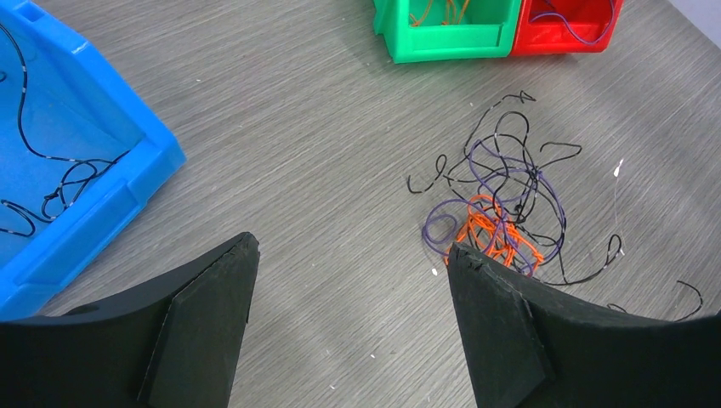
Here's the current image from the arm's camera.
Could you work out how far sideways the hand needs to shift to line up with the red bin located at x=564, y=25? In inches, please. Answer: Right 7.9 inches
How big is the gap between the gripper tips and the blue plastic bin located at x=68, y=87? In inches, please. Answer: About 8.6 inches
How far into the scene is the red bin located at x=564, y=25, counting from the camera? In inches, please. Answer: About 13.9 inches
